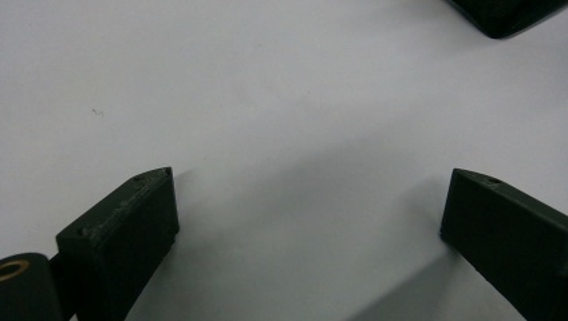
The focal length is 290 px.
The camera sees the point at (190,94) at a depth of 0.13 meters.
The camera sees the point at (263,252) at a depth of 0.10 meters.
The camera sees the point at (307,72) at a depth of 0.14 meters.
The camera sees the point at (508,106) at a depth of 0.13 meters.
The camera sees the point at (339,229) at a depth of 0.10 meters.
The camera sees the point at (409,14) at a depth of 0.15 meters.
